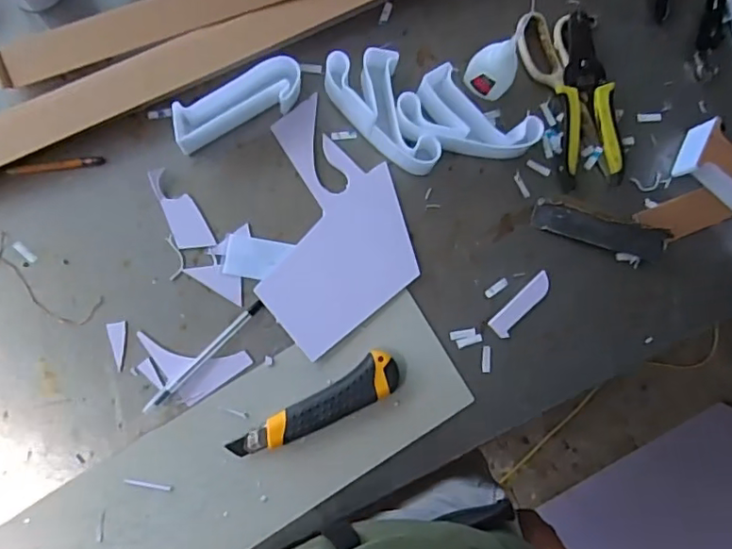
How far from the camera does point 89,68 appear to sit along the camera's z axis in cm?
56.0

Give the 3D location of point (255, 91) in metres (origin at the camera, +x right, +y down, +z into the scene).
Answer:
(-0.102, -0.169, 0.538)

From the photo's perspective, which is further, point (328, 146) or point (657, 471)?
point (657, 471)

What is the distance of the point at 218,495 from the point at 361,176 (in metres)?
0.327

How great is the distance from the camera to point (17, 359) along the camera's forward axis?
531 millimetres

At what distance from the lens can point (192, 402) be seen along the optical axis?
1.765 feet

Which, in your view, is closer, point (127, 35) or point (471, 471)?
point (127, 35)

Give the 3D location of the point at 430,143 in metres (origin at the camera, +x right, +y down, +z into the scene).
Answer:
(0.061, -0.123, 0.549)

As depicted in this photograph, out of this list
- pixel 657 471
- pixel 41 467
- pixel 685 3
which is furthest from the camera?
pixel 657 471

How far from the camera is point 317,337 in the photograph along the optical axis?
554mm

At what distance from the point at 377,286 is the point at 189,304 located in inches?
7.07

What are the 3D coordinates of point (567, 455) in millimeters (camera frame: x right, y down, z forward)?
(463, 415, 1339)

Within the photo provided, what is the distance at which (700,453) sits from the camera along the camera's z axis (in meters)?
1.291

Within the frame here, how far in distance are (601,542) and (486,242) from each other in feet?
3.304

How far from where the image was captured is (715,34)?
611mm

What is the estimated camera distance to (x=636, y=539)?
1.252m

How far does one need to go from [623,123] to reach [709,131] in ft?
0.264

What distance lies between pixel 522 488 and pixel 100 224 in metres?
1.126

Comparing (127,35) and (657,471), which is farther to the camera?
(657,471)

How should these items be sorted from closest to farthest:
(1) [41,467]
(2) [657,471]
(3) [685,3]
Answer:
1. (1) [41,467]
2. (3) [685,3]
3. (2) [657,471]

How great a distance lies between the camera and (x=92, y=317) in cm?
54.1

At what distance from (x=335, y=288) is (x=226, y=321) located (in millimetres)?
107

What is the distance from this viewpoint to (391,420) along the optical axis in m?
0.554
